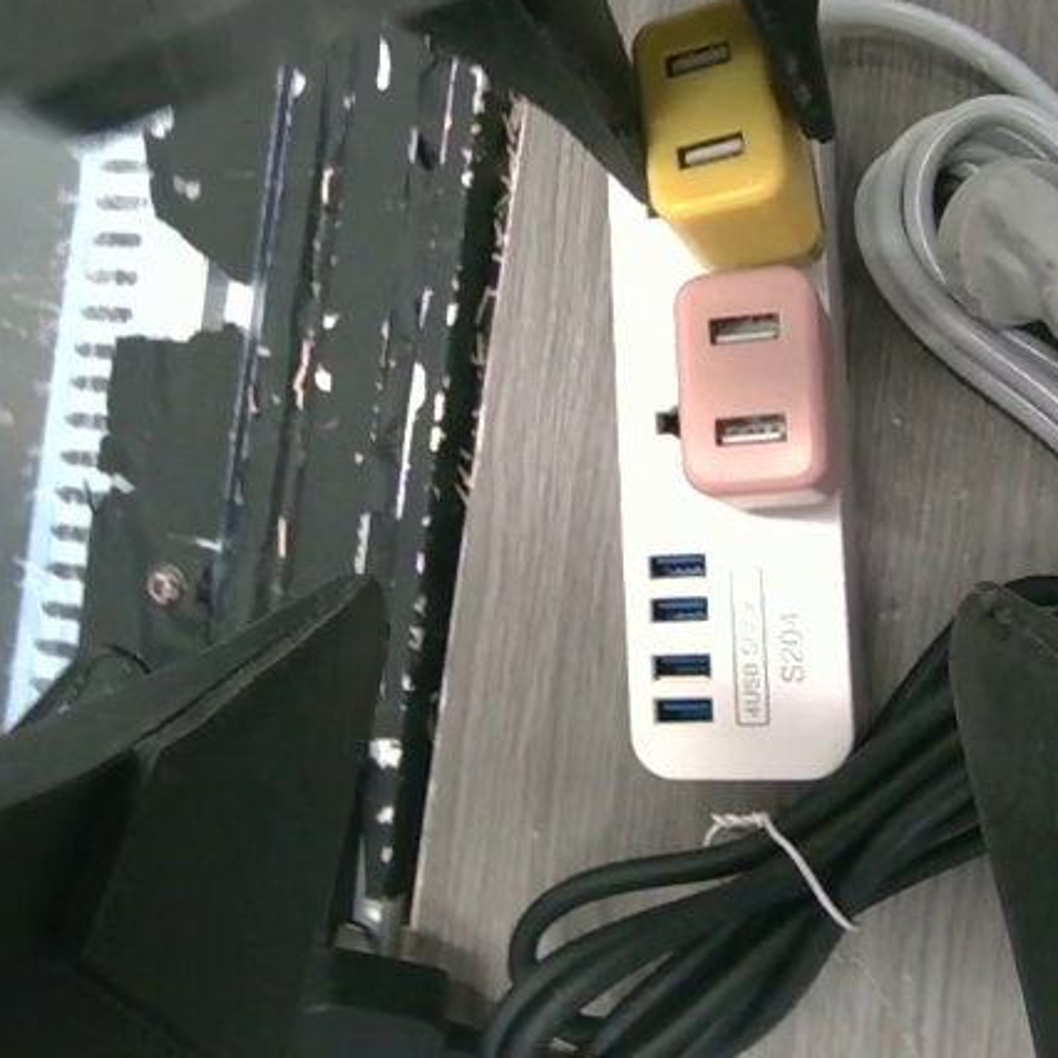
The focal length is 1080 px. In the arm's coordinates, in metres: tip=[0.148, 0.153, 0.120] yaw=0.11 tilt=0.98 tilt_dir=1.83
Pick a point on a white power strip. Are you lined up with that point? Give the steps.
White power strip: at (741, 574)
Where the gripper would land if it went straight down: (744, 594)
Error right in the image ≈ -0.001 m
Error up in the image ≈ 0.004 m
Image right, in the arm's axes = (cos(yaw), sin(yaw)) = (cos(0.11), sin(0.11)) = (0.994, 0.110)
Image up, in the arm's axes = (-sin(yaw), cos(yaw)) = (-0.110, 0.994)
Move = error right × image right + error up × image up = -0.001 × (0.994, 0.110) + 0.004 × (-0.110, 0.994) = (-0.001, 0.004) m
Goal = tip + move = (0.148, 0.153) + (-0.001, 0.004) = (0.147, 0.157) m
Distance to move = √((-0.001)² + 0.004²) = 0.004 m
Lined up (within 0.02 m)? 0.004 < 0.02, so yes
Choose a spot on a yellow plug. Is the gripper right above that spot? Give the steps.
Yellow plug: at (733, 177)
Where the gripper would land if it went straight down: (744, 594)
Error right in the image ≈ 0.004 m
Error up in the image ≈ 0.075 m
Image right, in the arm's axes = (cos(yaw), sin(yaw)) = (cos(0.11), sin(0.11)) = (0.994, 0.110)
Image up, in the arm's axes = (-sin(yaw), cos(yaw)) = (-0.110, 0.994)
Move = error right × image right + error up × image up = 0.004 × (0.994, 0.110) + 0.075 × (-0.110, 0.994) = (-0.004, 0.075) m
Goal = tip + move = (0.148, 0.153) + (-0.004, 0.075) = (0.144, 0.228) m
Distance to move = √((-0.004)² + 0.075²) = 0.075 m
Lined up (within 0.02 m)? 0.075 ≥ 0.02, so no
